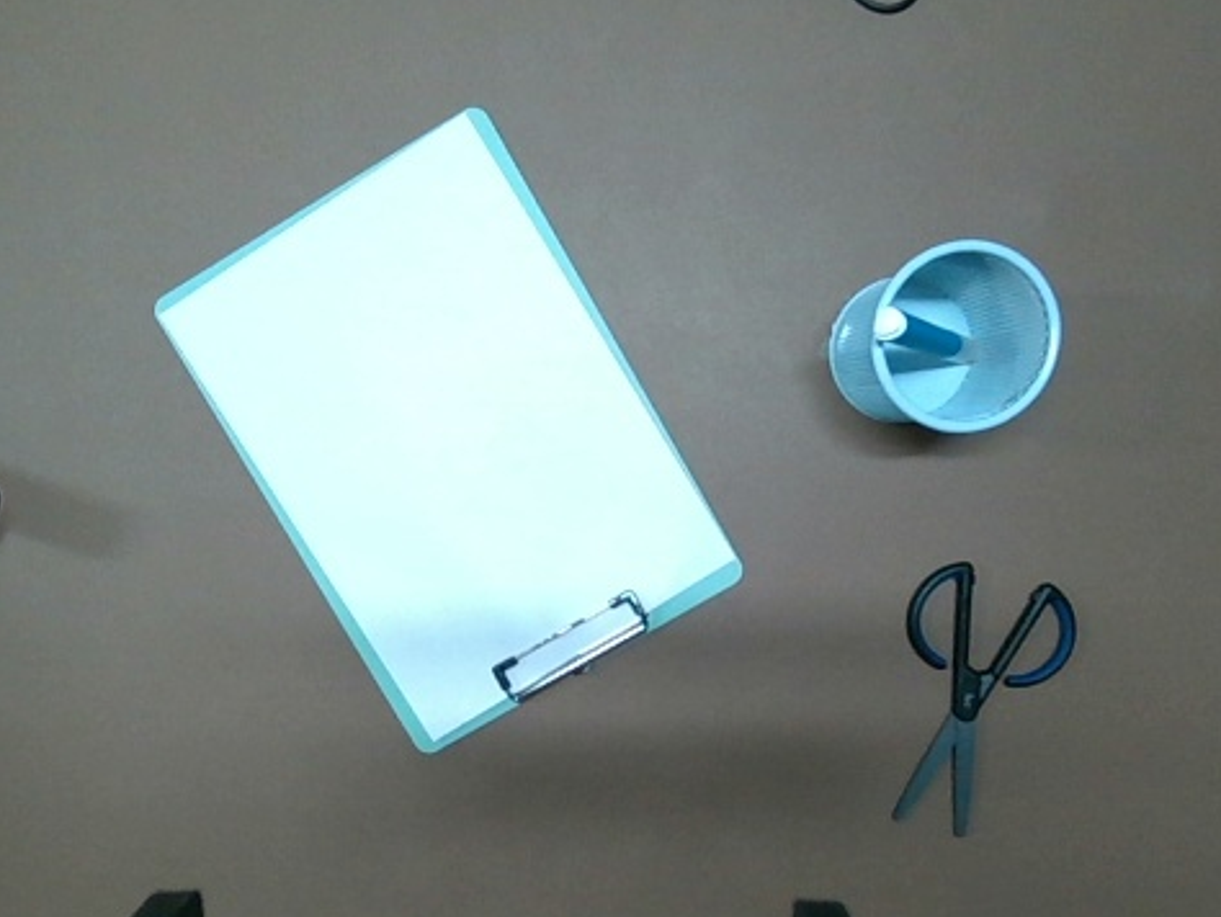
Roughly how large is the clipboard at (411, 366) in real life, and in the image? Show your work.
Physical span ≈ 30.5 cm
Edge pixels: (314, 204), (589, 661)
Span in the image = sqrt((589 - 314)^2 + (661 - 204)^2) = 533 px
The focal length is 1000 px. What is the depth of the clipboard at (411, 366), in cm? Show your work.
Distance from the camera = focal length * physical span / span in the image = 1000 * 30.5 / 533 = 57.2 cm
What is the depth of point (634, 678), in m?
0.591
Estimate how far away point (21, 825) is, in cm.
61.2
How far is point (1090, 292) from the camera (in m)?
0.559
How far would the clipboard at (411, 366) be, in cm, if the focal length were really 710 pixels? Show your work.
Distance from the camera = focal length * physical span / span in the image = 710 * 30.5 / 533 = 40.6 cm
